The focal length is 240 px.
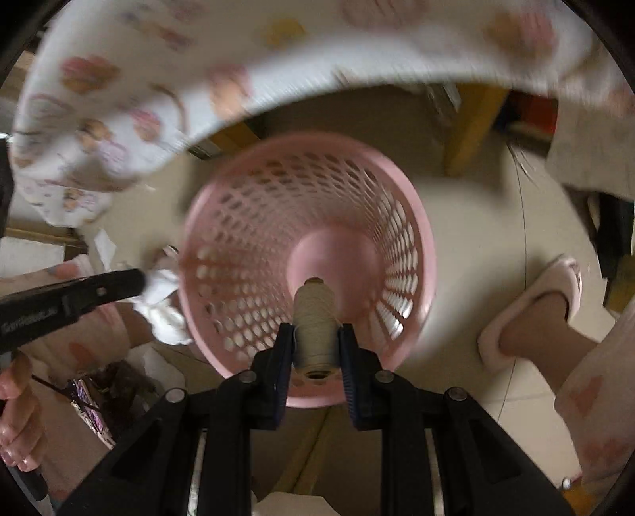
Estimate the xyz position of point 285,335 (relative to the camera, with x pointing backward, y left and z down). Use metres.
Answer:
(-0.107, 0.014, 0.031)

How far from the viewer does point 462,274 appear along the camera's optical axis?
1.108 feet

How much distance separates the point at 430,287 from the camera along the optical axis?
161 millimetres

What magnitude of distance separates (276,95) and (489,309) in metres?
0.413

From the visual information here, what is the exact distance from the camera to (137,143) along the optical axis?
101 millimetres

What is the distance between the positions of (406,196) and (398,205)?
0.024 metres

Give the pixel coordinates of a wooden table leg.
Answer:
[472, 127]

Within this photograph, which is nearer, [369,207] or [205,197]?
[205,197]

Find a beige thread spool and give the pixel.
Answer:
(315, 318)

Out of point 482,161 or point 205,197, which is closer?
point 205,197

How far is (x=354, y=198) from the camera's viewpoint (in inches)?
11.22

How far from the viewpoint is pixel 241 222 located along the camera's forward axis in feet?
0.929

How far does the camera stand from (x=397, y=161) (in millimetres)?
371

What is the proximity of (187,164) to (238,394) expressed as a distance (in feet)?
2.021

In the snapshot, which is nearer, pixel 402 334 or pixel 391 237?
pixel 402 334

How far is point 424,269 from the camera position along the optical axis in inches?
6.48

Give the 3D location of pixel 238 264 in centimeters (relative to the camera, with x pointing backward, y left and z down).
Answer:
(-30.4, 10.0, -0.4)

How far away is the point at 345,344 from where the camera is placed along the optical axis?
0.100 m
